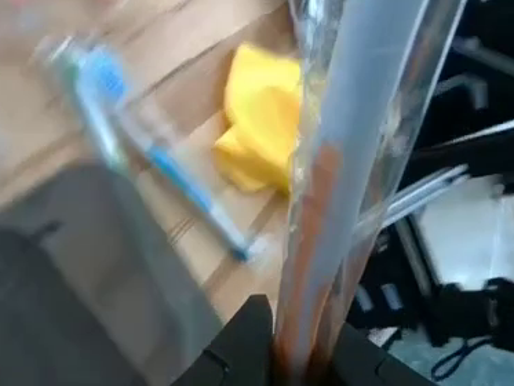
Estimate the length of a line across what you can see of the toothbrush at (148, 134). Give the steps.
True span ≈ 17.9 cm
Edges: (88, 52), (241, 260)
Span in the image = √((241 - 88)² + (260 - 52)²) = 258 px
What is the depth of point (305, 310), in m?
0.074
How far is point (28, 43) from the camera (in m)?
0.237
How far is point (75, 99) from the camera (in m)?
0.255
